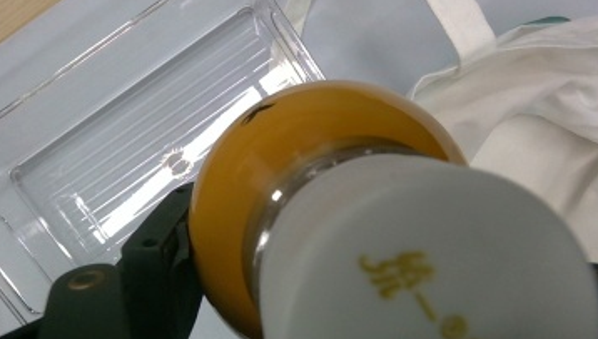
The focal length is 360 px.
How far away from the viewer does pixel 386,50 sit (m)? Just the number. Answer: 0.31
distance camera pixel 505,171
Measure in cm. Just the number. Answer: 32
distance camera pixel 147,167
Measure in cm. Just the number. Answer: 31
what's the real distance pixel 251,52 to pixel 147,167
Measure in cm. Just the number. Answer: 13
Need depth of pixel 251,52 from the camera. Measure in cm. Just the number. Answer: 30
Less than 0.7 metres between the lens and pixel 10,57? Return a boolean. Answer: True
